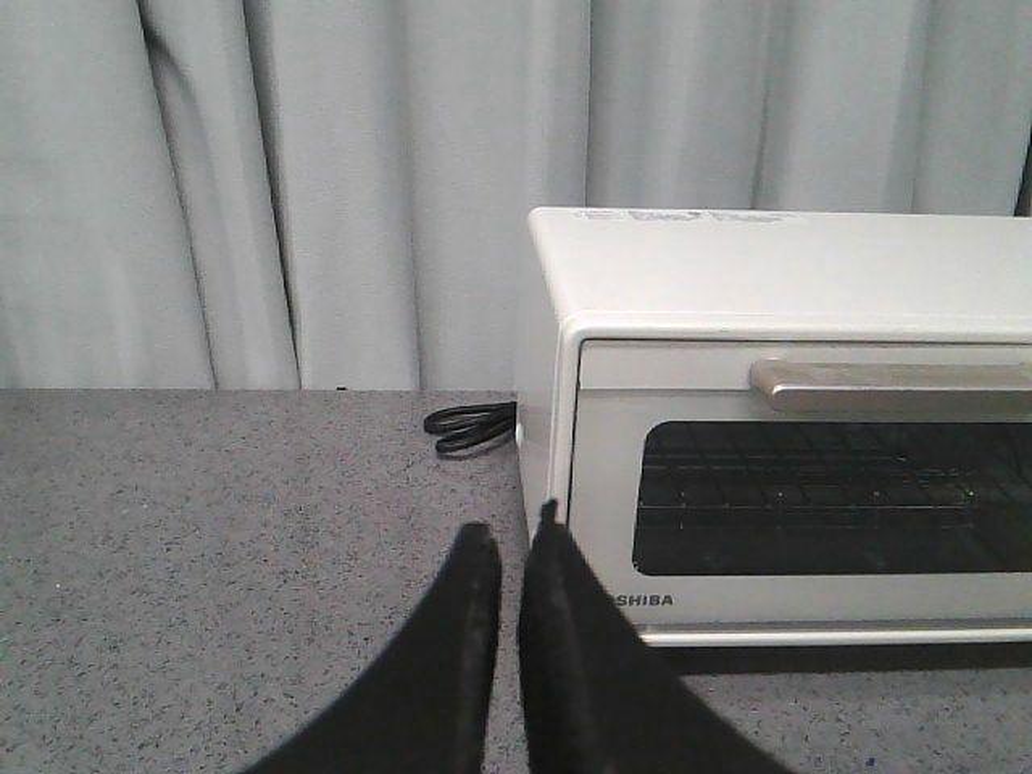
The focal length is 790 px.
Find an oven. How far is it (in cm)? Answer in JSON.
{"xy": [823, 495], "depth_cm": 38.0}
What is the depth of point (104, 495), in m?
0.547
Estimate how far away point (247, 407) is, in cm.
66.6
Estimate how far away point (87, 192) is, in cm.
61.9
